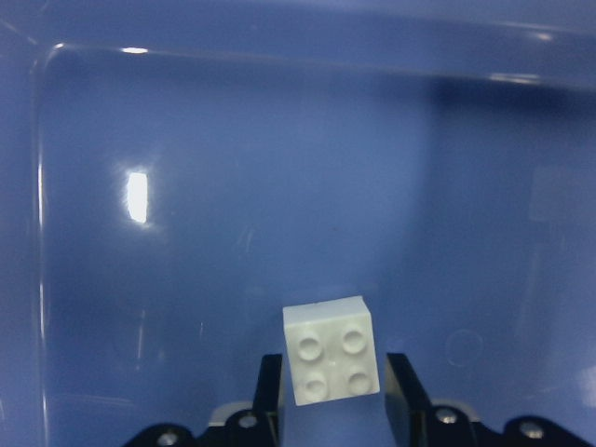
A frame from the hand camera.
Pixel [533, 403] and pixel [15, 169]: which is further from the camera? pixel [533, 403]
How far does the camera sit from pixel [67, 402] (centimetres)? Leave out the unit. 17.6
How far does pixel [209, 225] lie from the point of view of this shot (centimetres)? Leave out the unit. 16.8
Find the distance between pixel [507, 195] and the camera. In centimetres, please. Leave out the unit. 17.2
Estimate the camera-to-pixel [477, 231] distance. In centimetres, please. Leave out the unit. 17.4
